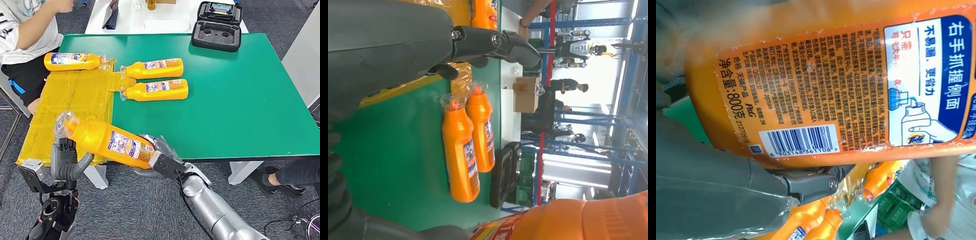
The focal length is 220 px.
Query: For this photo, is the spot at (672,112) or the spot at (895,169) closer to the camera?
Result: The spot at (672,112)
Query: Roughly how far is the spot at (683,116) from the spot at (818,207) in the actual scene?
Result: 28 centimetres
Query: What's the z-distance of the spot at (696,125) from the camera?
Result: 24 centimetres
Query: Compute the depth of the spot at (683,116) in camera coordinates.
Result: 23 centimetres
